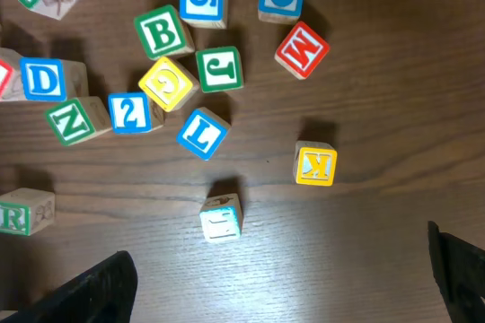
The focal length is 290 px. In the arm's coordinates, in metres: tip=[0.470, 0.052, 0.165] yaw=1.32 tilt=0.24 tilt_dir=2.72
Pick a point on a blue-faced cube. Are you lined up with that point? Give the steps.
Blue-faced cube: at (201, 135)
Spot straight below the gripper: (266, 162)
Offset right in the picture ≈ -0.051 m
Offset up in the picture ≈ 0.028 m
Picture right, in the arm's axes = (cos(yaw), sin(yaw)) = (cos(1.32), sin(1.32)) = (0.248, 0.969)
Picture up, in the arm's axes = (-sin(yaw), cos(yaw)) = (-0.969, 0.248)
Move = offset right · picture right + offset up · picture up = -0.051 · (0.248, 0.969) + 0.028 · (-0.969, 0.248) = (-0.040, -0.042) m
Target = tip + move = (0.470, 0.052) + (-0.040, -0.042) = (0.430, 0.010) m
Length of the move = √((-0.040)² + (-0.042)²) = 0.058 m
Lined up (within 0.02 m)? 0.058 ≥ 0.02, so no
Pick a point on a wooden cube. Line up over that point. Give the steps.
Wooden cube: at (23, 207)
Spot straight below the gripper: (266, 162)
Offset right in the picture ≈ -0.199 m
Offset up in the picture ≈ -0.030 m
Picture right, in the arm's axes = (cos(yaw), sin(yaw)) = (cos(1.32), sin(1.32)) = (0.248, 0.969)
Picture up, in the arm's axes = (-sin(yaw), cos(yaw)) = (-0.969, 0.248)
Move = offset right · picture right + offset up · picture up = -0.199 · (0.248, 0.969) + (-0.030) · (-0.969, 0.248) = (-0.020, -0.200) m
Target = tip + move = (0.470, 0.052) + (-0.020, -0.200) = (0.450, -0.148) m
Length of the move = √((-0.020)² + (-0.200)²) = 0.201 m
Already lined up (within 0.02 m)? 0.201 ≥ 0.02, so no
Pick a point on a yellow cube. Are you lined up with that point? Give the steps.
Yellow cube: at (167, 83)
Spot straight below the gripper: (266, 162)
Offset right in the picture ≈ -0.074 m
Offset up in the picture ≈ 0.068 m
Picture right, in the arm's axes = (cos(yaw), sin(yaw)) = (cos(1.32), sin(1.32)) = (0.248, 0.969)
Picture up, in the arm's axes = (-sin(yaw), cos(yaw)) = (-0.969, 0.248)
Move = offset right · picture right + offset up · picture up = -0.074 · (0.248, 0.969) + 0.068 · (-0.969, 0.248) = (-0.084, -0.055) m
Target = tip + move = (0.470, 0.052) + (-0.084, -0.055) = (0.386, -0.003) m
Length of the move = √((-0.084)² + (-0.055)²) = 0.100 m
Lined up (within 0.02 m)? 0.100 ≥ 0.02, so no
